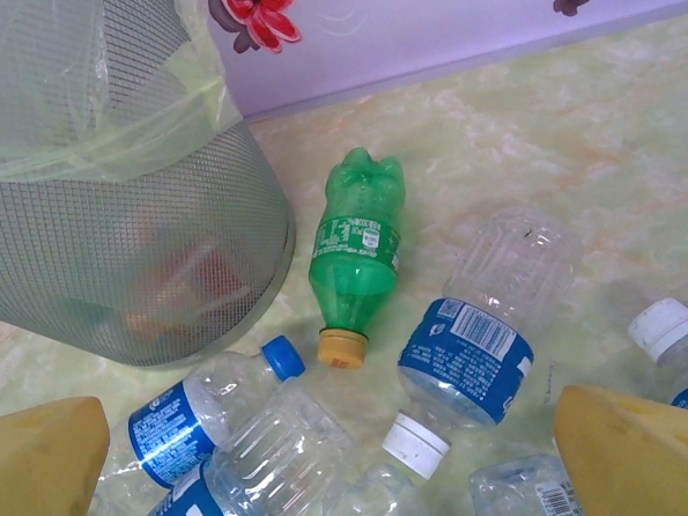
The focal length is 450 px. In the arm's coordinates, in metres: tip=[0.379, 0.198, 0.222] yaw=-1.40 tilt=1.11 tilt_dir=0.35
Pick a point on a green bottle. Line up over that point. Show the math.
Green bottle: pixel (355, 251)
Spot straight below the gripper: (455, 511)
Error right in the image ≈ -0.031 m
Error up in the image ≈ 0.142 m
Image right, in the arm's axes = (cos(yaw), sin(yaw)) = (cos(-1.40), sin(-1.40)) = (0.170, -0.985)
Image up, in the arm's axes = (-sin(yaw), cos(yaw)) = (0.985, 0.170)
Move = error right · image right + error up · image up = -0.031 · (0.170, -0.985) + 0.142 · (0.985, 0.170) = (0.135, 0.055) m
Target = tip + move = (0.379, 0.198) + (0.135, 0.055) = (0.514, 0.253) m
Length of the move = √(0.135² + 0.055²) = 0.146 m
Lined up before moving (within 0.02 m)? 0.146 ≥ 0.02, so no
